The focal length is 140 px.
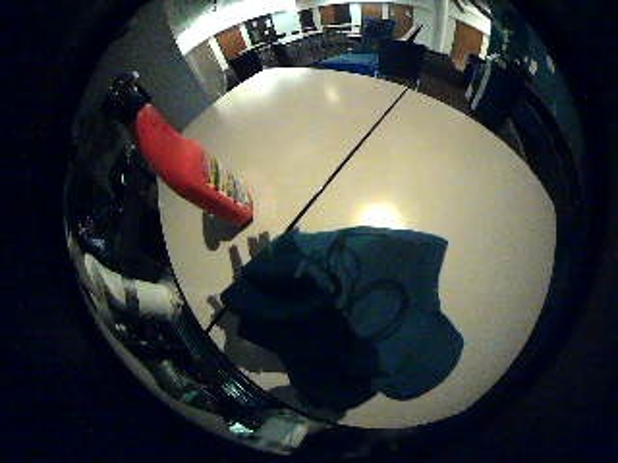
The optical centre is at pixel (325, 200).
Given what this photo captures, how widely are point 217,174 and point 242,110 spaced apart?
43.4cm

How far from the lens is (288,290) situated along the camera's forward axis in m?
0.13

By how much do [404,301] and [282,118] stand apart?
1.503 feet

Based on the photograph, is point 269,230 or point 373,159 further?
point 373,159

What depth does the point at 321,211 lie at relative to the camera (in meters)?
0.23

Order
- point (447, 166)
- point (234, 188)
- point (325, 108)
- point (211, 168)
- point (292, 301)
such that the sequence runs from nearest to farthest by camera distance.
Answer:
point (292, 301) < point (211, 168) < point (234, 188) < point (447, 166) < point (325, 108)

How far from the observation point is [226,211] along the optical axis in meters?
0.17

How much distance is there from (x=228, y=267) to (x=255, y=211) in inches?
4.38

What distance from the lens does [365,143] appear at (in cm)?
29.0

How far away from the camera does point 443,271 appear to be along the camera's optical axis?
0.17 metres

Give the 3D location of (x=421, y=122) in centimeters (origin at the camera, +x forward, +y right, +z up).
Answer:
(31.5, 24.5, 19.4)

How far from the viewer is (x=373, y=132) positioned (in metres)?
0.30

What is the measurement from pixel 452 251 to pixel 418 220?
0.266 ft

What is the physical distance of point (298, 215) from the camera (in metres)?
0.23

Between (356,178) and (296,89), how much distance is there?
442 millimetres

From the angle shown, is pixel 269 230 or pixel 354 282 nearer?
pixel 354 282

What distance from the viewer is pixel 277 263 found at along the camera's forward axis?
14.4 centimetres

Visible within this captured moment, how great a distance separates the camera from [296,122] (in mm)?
344

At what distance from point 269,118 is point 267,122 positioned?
2.0cm

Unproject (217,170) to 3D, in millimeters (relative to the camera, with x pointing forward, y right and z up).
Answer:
(167, -157, 35)

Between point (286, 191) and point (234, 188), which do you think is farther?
point (286, 191)

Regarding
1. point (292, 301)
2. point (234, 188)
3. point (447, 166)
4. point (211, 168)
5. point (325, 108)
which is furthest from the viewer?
point (325, 108)

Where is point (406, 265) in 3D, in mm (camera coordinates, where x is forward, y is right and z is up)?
(129, 80, -72)
